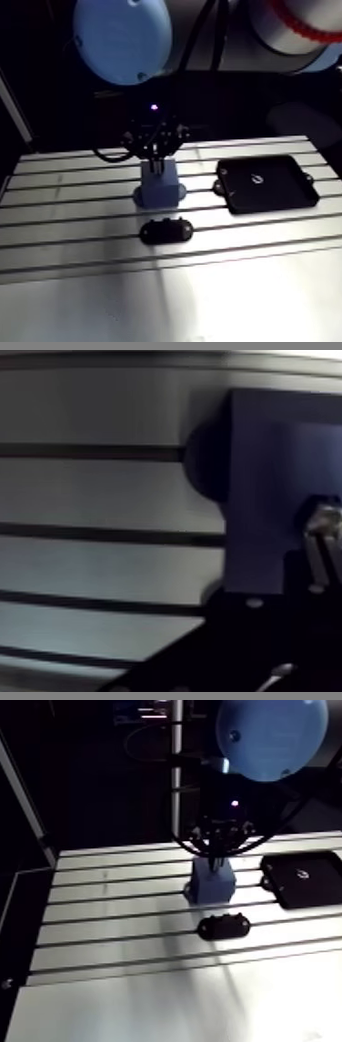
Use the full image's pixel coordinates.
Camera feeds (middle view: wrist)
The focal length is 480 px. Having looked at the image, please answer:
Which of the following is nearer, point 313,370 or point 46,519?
point 313,370

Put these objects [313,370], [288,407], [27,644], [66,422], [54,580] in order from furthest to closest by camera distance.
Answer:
[27,644] > [54,580] > [66,422] > [313,370] > [288,407]

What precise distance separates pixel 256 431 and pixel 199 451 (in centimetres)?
6.9

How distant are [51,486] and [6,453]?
34 mm

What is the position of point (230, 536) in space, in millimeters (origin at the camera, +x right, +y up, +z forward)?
(24, -6, 189)

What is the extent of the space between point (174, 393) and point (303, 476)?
3.59 inches

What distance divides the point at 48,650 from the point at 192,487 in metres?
0.160

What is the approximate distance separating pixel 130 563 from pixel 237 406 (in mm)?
129

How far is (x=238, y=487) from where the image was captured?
17.9cm

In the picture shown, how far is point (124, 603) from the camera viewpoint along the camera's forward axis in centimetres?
30.0

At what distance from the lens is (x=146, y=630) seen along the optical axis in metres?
0.303

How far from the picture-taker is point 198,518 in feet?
0.868

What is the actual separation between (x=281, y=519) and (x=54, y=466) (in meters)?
0.137

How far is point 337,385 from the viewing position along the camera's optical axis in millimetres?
224

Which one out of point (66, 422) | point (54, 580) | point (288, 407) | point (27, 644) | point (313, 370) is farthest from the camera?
point (27, 644)

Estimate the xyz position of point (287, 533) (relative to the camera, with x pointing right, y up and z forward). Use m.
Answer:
(0.046, -0.005, 0.185)

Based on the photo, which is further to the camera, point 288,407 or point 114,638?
point 114,638

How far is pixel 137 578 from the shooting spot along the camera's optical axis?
0.286m

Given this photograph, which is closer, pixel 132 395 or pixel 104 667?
pixel 132 395

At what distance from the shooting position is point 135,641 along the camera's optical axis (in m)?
0.308

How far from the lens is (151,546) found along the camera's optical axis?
277 millimetres

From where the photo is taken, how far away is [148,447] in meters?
0.256

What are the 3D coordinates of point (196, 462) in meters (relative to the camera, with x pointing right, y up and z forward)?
(0.013, 0.029, 0.239)
